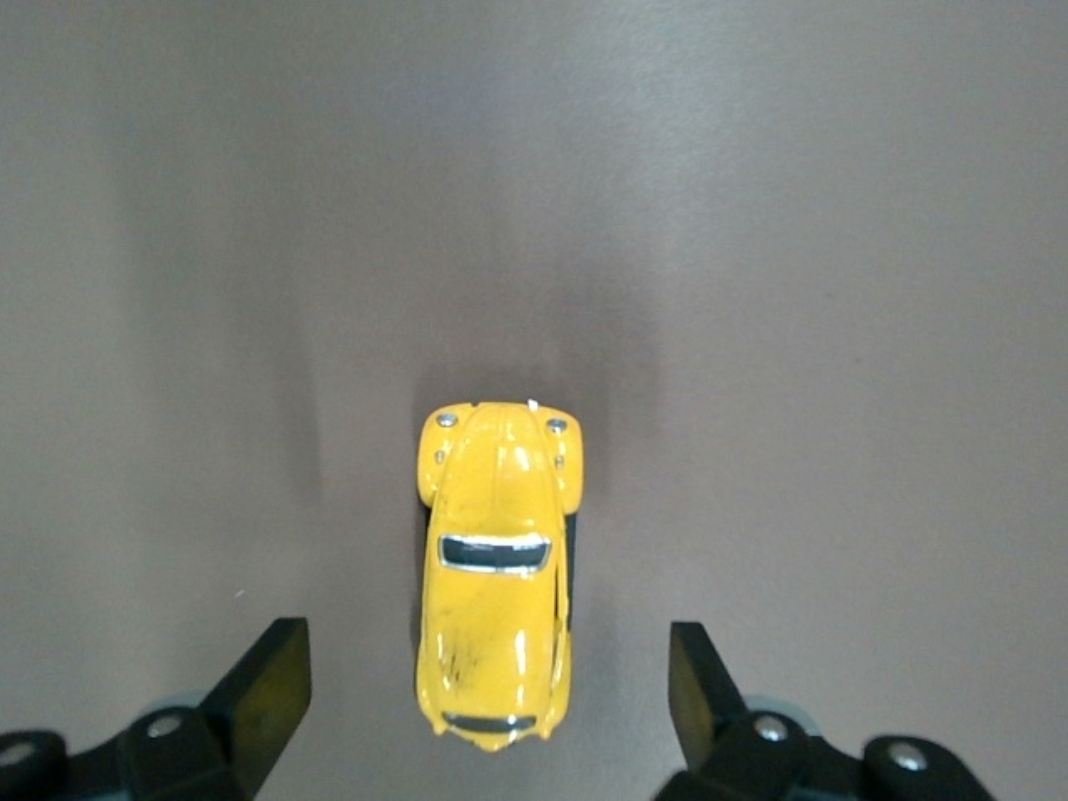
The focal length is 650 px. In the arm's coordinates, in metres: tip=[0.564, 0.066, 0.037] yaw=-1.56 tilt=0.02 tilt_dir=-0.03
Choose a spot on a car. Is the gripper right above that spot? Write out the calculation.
Car: at (493, 576)
Going straight down, the gripper lands at: (496, 628)
Gap right in the image ≈ -0.001 m
Gap up in the image ≈ 0.014 m
Image right, in the arm's axes = (cos(yaw), sin(yaw)) = (cos(-1.56), sin(-1.56)) = (0.011, -1.000)
Image up, in the arm's axes = (-sin(yaw), cos(yaw)) = (1.000, 0.011)
Move = gap right * image right + gap up * image up = -0.001 * (0.011, -1.000) + 0.014 * (1.000, 0.011) = (0.014, 0.001) m
New position = tip + move = (0.564, 0.066) + (0.014, 0.001) = (0.578, 0.067) m
Length of the move = sqrt(0.014^2 + 0.001^2) = 0.014 m
Lined up (within 0.02 m)? 0.014 < 0.02, so yes
